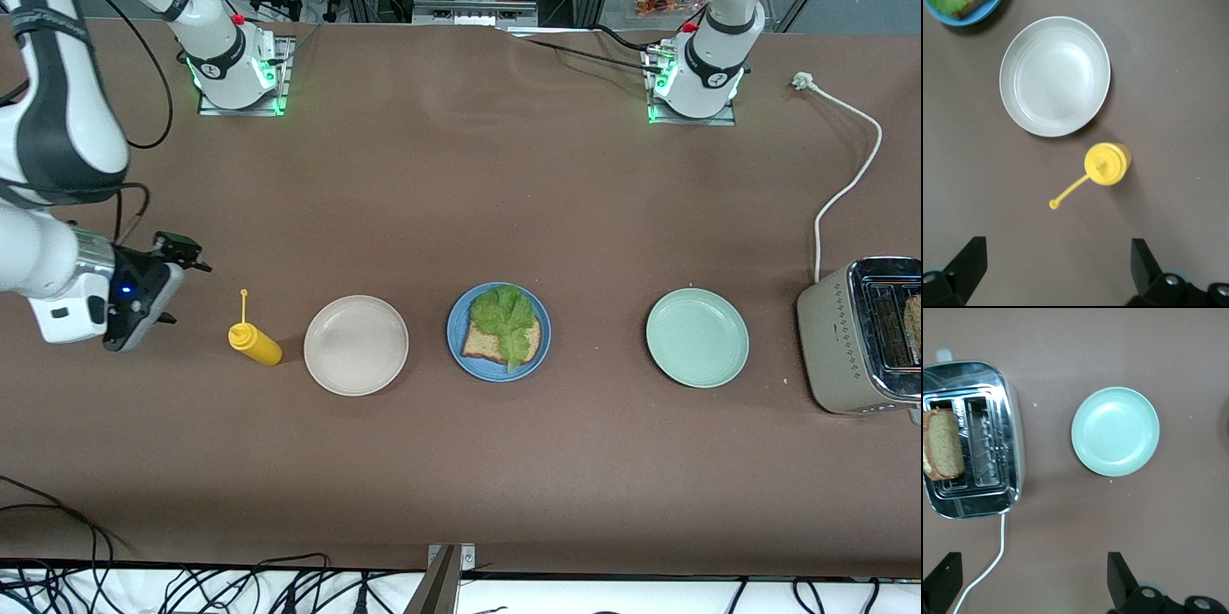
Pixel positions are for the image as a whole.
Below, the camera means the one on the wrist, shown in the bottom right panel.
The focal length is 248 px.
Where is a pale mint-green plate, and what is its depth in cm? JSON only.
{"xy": [1116, 431], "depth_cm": 57.0}
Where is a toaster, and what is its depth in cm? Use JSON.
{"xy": [1008, 435], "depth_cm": 38.5}
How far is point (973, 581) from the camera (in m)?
0.621
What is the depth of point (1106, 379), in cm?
55.6
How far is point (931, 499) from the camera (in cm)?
39.4
